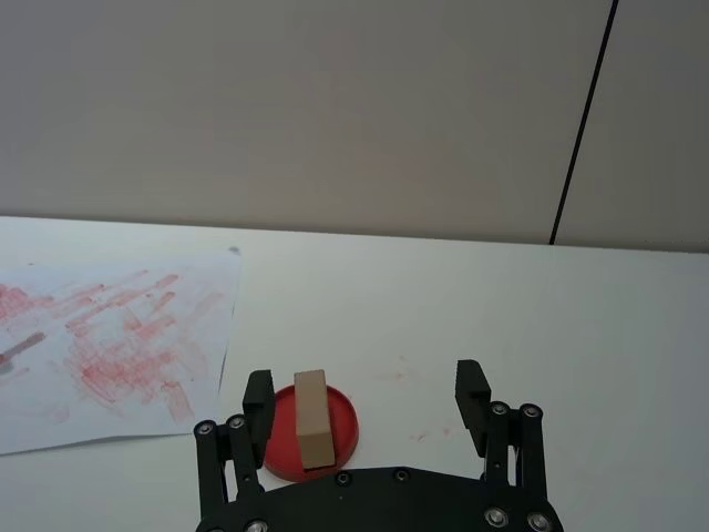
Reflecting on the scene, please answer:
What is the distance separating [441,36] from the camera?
0.338 meters

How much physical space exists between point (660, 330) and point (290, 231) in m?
0.351

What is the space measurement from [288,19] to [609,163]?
0.297 meters

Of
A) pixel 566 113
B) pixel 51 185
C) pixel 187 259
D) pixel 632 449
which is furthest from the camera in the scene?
pixel 51 185

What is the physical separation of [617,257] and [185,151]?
43.3cm

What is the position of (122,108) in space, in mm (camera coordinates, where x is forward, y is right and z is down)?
(428, -228, -157)

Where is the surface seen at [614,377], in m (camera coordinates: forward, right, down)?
(0.300, 0.181, 0.077)

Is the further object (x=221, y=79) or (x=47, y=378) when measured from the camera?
(x=221, y=79)

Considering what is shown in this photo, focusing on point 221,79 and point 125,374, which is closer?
point 125,374

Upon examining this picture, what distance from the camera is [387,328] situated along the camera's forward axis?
34.7cm

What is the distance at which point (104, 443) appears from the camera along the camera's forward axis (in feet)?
0.879

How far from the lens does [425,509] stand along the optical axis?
10.1cm

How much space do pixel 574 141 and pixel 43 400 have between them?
0.451m

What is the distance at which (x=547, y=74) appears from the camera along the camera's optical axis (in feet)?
1.115

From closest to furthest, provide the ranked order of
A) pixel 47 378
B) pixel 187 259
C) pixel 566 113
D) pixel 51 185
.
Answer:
pixel 47 378 < pixel 566 113 < pixel 187 259 < pixel 51 185

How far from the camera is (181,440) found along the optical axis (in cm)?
26.9

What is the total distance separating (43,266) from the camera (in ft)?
1.391

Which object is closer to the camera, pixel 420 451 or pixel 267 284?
pixel 420 451

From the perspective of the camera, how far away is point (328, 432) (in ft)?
0.741

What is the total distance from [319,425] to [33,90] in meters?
0.449

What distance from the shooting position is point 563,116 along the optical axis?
1.171 ft

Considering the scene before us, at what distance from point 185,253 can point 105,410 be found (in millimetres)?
186

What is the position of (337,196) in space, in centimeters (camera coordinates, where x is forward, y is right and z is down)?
(44.6, -1.6, -7.1)
